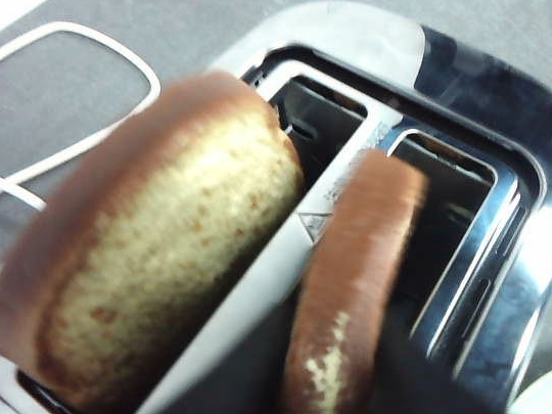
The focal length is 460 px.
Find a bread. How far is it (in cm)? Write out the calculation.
Location: (350, 306)
Opposite edges: (301, 290), (384, 314)
Size in pixels = √((384 − 301)² + (314 − 290)²) = 86 px
True size ≈ 1.7 cm
Distance = focal length × true size ÷ size in pixels = 460 × 1.7 ÷ 86 = 9.1 cm
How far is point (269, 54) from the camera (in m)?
0.190
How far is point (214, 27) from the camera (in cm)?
47.3
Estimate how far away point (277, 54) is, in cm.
19.2
